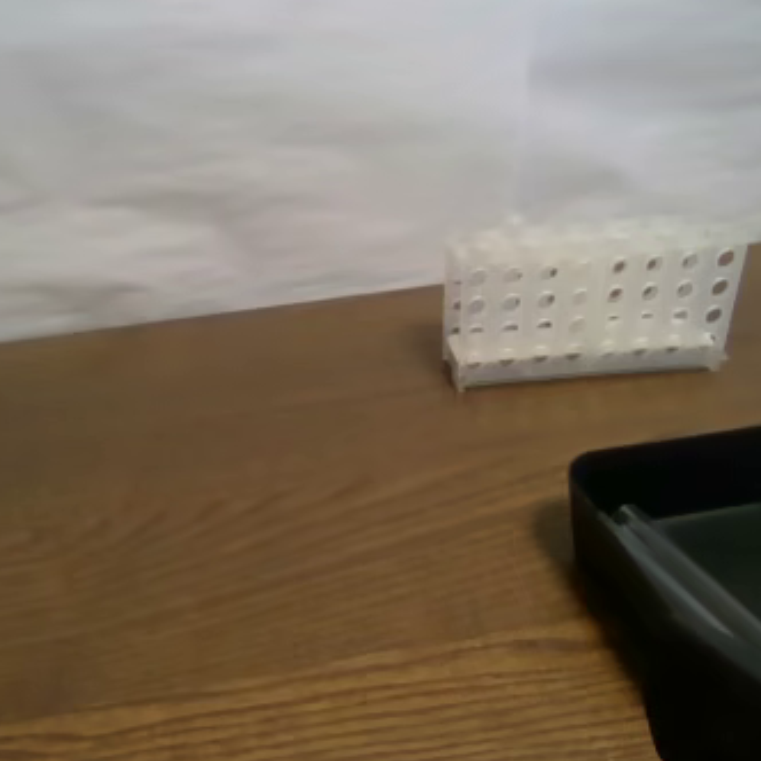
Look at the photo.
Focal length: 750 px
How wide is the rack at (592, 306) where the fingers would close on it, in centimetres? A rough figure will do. 10 cm
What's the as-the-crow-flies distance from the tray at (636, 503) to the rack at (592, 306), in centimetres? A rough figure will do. 16 cm
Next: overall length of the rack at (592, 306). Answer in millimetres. 190 mm
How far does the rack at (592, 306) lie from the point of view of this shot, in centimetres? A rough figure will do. 48 cm
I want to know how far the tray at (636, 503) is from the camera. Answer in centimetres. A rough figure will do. 36 cm
